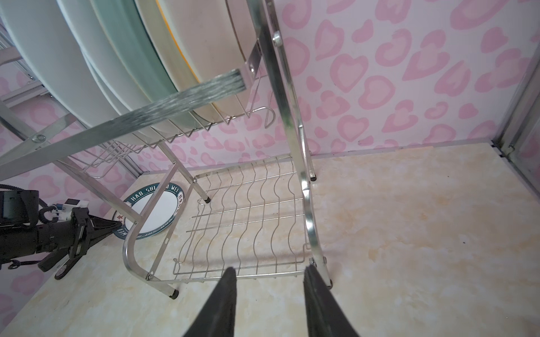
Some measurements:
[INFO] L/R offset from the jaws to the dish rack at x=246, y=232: 4.7 centimetres left.
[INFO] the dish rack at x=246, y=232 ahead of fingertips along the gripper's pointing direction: 26.7 centimetres.
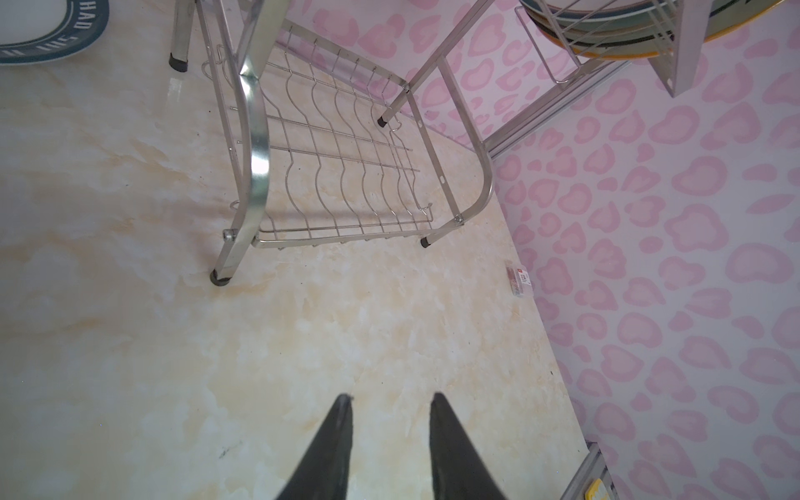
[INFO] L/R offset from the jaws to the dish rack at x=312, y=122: 10.6 centimetres left.
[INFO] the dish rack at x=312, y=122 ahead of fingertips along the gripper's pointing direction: 38.2 centimetres.
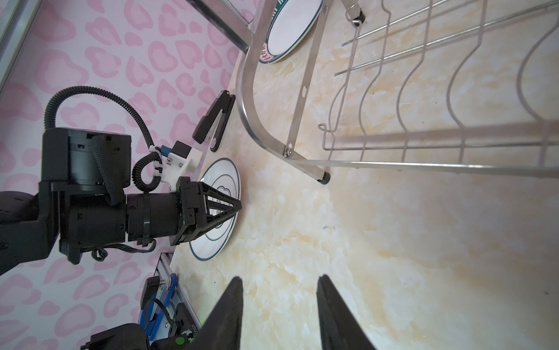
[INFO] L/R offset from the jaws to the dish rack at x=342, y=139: 8.8 centimetres right.
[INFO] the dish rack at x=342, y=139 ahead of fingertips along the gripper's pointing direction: 18.8 centimetres.
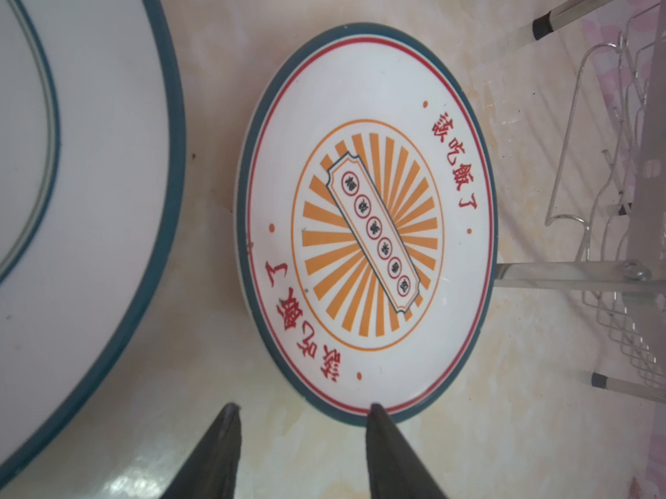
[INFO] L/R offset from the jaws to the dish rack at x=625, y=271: 16.1 centimetres right.
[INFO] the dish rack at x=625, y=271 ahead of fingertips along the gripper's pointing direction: 6.1 centimetres.
